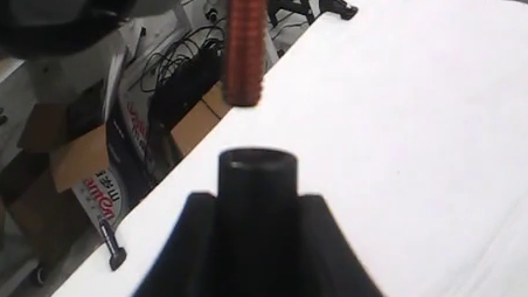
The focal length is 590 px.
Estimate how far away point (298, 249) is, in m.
0.107
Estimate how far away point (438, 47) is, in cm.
60.9
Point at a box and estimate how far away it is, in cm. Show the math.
Pixel: (49, 218)
Endpoints: (4, 171), (60, 259)
Apparent size = sqrt((60 - 4)**2 + (259 - 171)**2) = 104 px
Real size ~ 26.6 cm
Distance from the camera = focal length * real size / apparent size = 590 * 26.6 / 104 = 150.9 cm
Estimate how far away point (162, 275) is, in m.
0.093
